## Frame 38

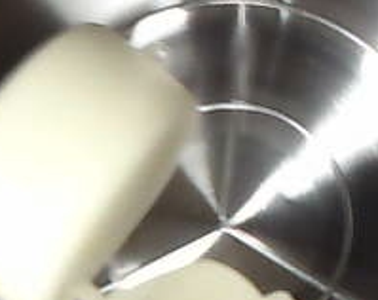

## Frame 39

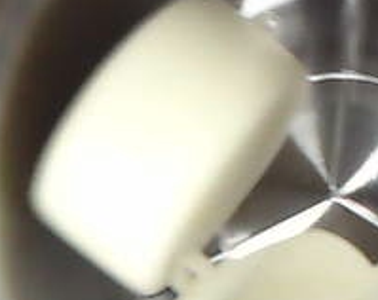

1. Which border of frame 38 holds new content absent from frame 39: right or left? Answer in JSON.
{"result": "right"}
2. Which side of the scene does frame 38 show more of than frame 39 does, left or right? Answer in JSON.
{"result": "right"}
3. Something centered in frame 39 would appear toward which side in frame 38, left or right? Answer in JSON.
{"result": "left"}
